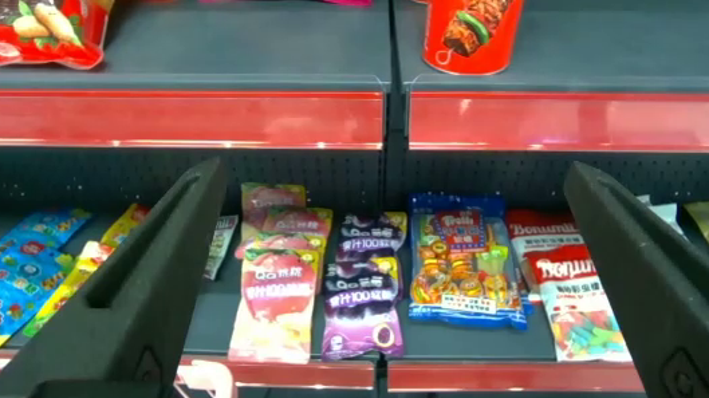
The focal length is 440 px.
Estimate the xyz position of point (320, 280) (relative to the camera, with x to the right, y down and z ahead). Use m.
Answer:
(-0.050, 0.124, 0.656)

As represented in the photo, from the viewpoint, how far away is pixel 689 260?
0.086 metres

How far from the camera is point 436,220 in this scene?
704 millimetres

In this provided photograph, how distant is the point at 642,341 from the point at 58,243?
2.786 ft

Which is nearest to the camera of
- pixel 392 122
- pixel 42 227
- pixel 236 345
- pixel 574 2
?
pixel 392 122

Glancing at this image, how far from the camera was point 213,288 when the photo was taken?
0.669 m

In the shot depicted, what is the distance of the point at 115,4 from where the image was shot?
43.1 centimetres

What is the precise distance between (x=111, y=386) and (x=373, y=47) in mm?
322

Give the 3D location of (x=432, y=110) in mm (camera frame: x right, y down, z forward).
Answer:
(53, -60, 295)

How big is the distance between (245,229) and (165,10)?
39.4 cm

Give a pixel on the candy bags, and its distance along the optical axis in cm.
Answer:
[366, 302], 62.4 cm

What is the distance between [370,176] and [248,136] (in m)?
0.442

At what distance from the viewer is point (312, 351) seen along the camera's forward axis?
58.9 cm

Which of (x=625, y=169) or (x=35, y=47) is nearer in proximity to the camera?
(x=35, y=47)

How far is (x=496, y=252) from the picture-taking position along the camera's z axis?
0.661 meters

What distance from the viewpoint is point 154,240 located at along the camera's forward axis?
0.093 meters

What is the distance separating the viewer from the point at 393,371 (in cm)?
57.7
